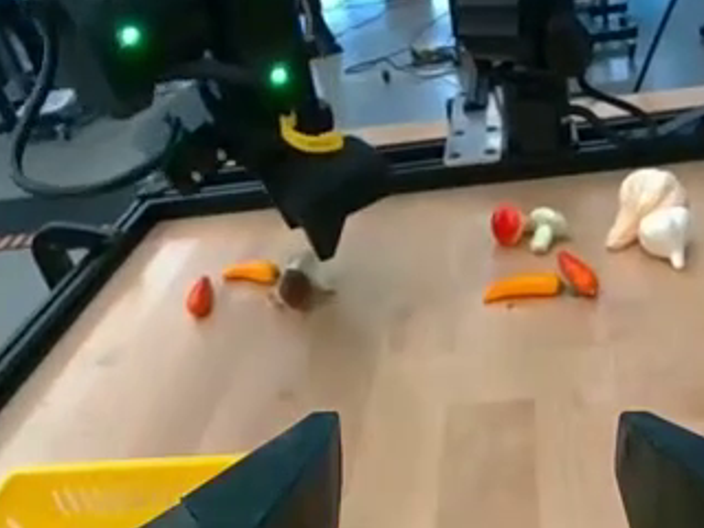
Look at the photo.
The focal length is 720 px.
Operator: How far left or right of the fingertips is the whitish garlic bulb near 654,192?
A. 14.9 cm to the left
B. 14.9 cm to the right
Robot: B.
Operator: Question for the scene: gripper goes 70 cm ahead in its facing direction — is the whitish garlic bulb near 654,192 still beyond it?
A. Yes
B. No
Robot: B.
